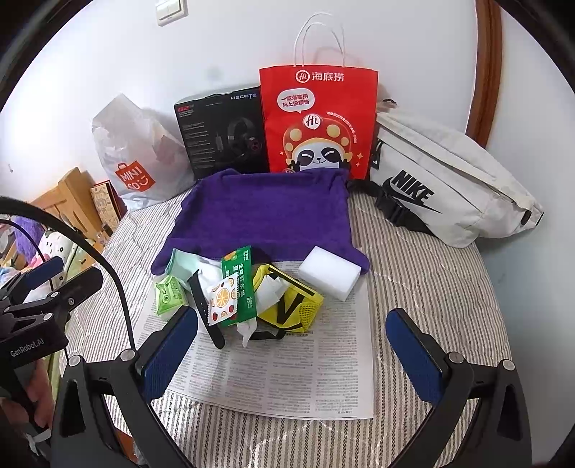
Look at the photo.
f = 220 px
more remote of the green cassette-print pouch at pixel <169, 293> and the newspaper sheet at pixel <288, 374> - the green cassette-print pouch
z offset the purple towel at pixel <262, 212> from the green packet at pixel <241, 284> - 15.5 cm
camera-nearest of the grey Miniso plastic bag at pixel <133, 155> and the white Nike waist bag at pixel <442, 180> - the white Nike waist bag
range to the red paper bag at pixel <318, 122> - 40.3 cm
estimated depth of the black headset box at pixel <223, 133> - 44.3 cm
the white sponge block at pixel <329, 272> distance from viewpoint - 31.4 cm
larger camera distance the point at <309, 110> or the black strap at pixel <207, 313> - the point at <309, 110>
